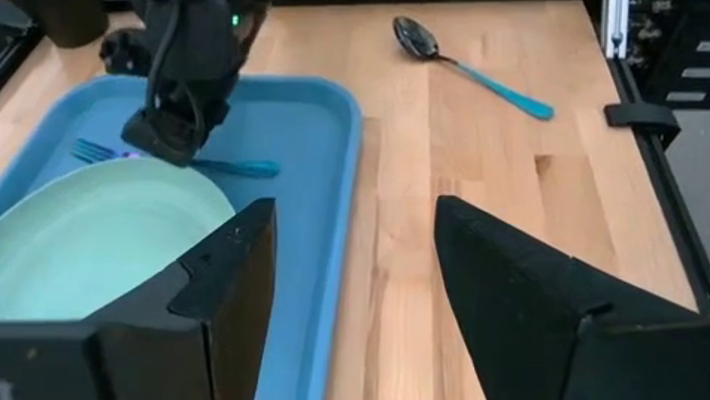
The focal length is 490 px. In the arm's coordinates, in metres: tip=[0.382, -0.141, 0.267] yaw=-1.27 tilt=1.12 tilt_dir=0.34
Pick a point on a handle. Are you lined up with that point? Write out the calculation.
Handle: pixel (534, 106)
Spot straight below the gripper: below the image
Error right in the image ≈ 0.189 m
Error up in the image ≈ 0.293 m
Image right, in the arm's axes = (cos(yaw), sin(yaw)) = (cos(-1.27), sin(-1.27)) = (0.296, -0.955)
Image up, in the arm's axes = (-sin(yaw), cos(yaw)) = (0.955, 0.296)
Move = error right × image right + error up × image up = 0.189 × (0.296, -0.955) + 0.293 × (0.955, 0.296) = (0.336, -0.094) m
Goal = tip + move = (0.382, -0.141) + (0.336, -0.094) = (0.718, -0.235) m
Distance to move = √(0.336² + (-0.094)²) = 0.349 m
Lined up (within 0.02 m)? 0.349 ≥ 0.02, so no
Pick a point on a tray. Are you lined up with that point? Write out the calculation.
Tray: pixel (293, 124)
Spot straight below the gripper: below the image
Error right in the image ≈ -0.052 m
Error up in the image ≈ 0.301 m
Image right, in the arm's axes = (cos(yaw), sin(yaw)) = (cos(-1.27), sin(-1.27)) = (0.296, -0.955)
Image up, in the arm's axes = (-sin(yaw), cos(yaw)) = (0.955, 0.296)
Move = error right × image right + error up × image up = -0.052 × (0.296, -0.955) + 0.301 × (0.955, 0.296) = (0.272, 0.139) m
Goal = tip + move = (0.382, -0.141) + (0.272, 0.139) = (0.654, -0.002) m
Distance to move = √(0.272² + 0.139²) = 0.305 m
Lined up (within 0.02 m)? 0.305 ≥ 0.02, so no
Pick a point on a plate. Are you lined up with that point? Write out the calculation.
Plate: pixel (109, 223)
Spot straight below the gripper: below the image
Error right in the image ≈ -0.220 m
Error up in the image ≈ 0.192 m
Image right, in the arm's axes = (cos(yaw), sin(yaw)) = (cos(-1.27), sin(-1.27)) = (0.296, -0.955)
Image up, in the arm's axes = (-sin(yaw), cos(yaw)) = (0.955, 0.296)
Move = error right × image right + error up × image up = -0.220 × (0.296, -0.955) + 0.192 × (0.955, 0.296) = (0.118, 0.267) m
Goal = tip + move = (0.382, -0.141) + (0.118, 0.267) = (0.500, 0.126) m
Distance to move = √(0.118² + 0.267²) = 0.292 m
Lined up (within 0.02 m)? 0.292 ≥ 0.02, so no
